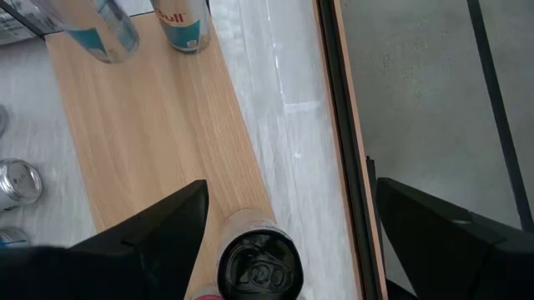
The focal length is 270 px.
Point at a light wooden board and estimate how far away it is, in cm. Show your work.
Pixel: (158, 130)
Opposite edges: (83, 175), (243, 125)
Size in the image = sqrt((243 - 83)^2 + (175 - 125)^2) = 168 px
Actual size: about 19.2 cm
Depth = focal length * actual size / size in the image = 270 * 19.2 / 168 = 30.9 cm
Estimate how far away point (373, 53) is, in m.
1.341
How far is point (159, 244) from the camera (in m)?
0.068
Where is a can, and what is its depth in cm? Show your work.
Pixel: (21, 187)
Opposite edges: (21, 160), (21, 205)
Size in the image = 205 - 160 = 45 px
Actual size: about 5.3 cm
Depth = focal length * actual size / size in the image = 270 * 5.3 / 45 = 31.8 cm
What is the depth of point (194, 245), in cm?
9.2
